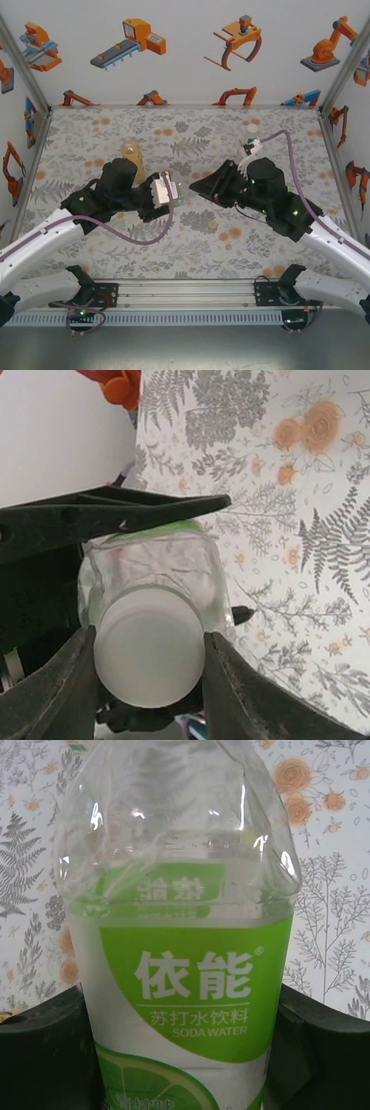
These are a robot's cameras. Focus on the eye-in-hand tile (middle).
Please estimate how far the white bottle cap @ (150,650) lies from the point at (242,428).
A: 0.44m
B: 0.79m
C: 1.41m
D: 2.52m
A

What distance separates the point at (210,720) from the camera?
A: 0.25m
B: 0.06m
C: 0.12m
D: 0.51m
C

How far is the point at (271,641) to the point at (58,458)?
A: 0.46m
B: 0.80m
A

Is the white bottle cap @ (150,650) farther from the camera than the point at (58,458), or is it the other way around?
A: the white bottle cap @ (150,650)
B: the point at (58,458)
B

